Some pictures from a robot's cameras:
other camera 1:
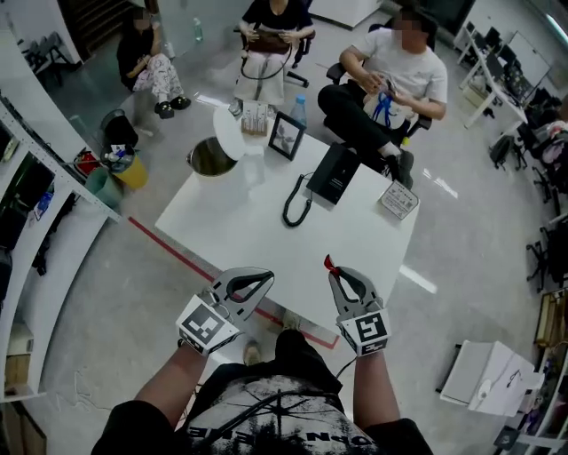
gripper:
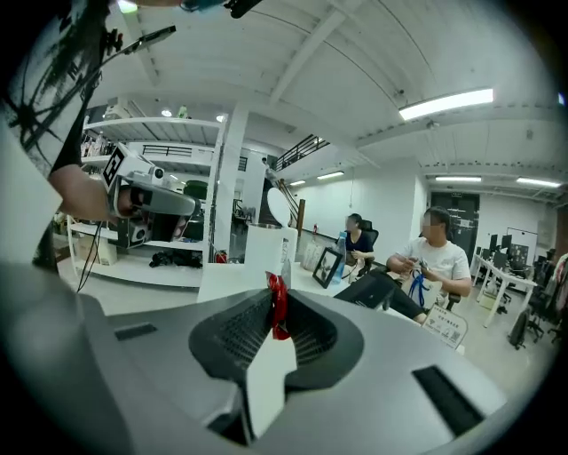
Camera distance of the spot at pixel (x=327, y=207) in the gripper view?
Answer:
4.9 meters
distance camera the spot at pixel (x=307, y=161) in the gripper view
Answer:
4.2 meters
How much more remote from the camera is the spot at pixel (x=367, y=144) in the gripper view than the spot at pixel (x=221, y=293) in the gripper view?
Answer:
1.9 meters
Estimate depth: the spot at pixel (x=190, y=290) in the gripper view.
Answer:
1.3 meters
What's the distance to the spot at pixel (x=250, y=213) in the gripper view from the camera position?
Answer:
4.1 meters
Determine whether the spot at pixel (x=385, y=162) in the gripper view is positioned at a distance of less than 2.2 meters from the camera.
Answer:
No
